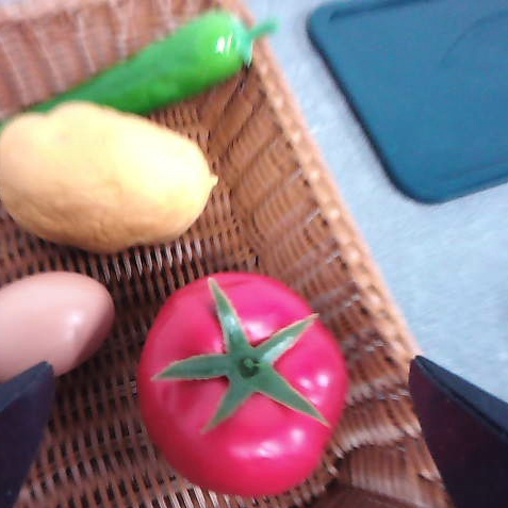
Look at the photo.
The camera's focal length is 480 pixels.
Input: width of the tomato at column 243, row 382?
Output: Looks like 2.9 inches.
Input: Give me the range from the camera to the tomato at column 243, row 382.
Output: About 6.3 inches from the camera.
